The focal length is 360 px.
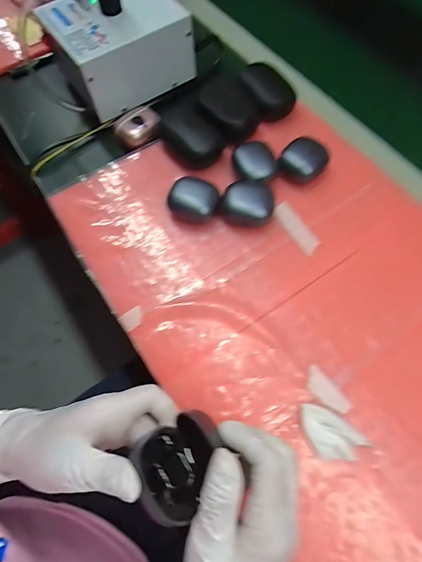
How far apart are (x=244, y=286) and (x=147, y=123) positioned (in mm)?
248

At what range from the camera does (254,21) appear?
1413 mm

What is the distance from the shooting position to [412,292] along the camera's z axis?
1.180 feet

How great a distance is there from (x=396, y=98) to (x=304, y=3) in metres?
0.741

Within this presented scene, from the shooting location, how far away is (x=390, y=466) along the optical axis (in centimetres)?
29.7

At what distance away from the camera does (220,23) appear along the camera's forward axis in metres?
0.758

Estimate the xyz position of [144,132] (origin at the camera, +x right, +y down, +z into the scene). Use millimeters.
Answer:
(-85, -189, 453)

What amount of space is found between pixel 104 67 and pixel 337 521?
20.08 inches

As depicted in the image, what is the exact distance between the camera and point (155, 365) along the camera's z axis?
342 millimetres

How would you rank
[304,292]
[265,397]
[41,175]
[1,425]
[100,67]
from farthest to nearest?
[41,175] → [100,67] → [304,292] → [265,397] → [1,425]

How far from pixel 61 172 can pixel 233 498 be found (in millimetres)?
414

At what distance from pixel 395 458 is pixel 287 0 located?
1.554 metres

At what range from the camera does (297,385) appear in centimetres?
32.8

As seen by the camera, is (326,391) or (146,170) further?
(146,170)

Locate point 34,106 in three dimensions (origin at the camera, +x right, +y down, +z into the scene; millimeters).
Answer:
(-247, -245, 500)

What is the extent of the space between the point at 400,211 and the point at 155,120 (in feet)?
1.034

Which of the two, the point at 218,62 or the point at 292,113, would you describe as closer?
the point at 292,113

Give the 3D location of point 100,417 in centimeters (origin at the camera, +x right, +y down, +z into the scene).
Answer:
(-7.7, 9.4, 24.7)

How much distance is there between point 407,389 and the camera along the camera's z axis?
1.055 ft

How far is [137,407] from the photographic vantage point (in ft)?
0.836

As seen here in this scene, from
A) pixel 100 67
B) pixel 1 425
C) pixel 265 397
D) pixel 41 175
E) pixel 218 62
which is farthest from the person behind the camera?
pixel 218 62

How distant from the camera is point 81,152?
47.2 centimetres
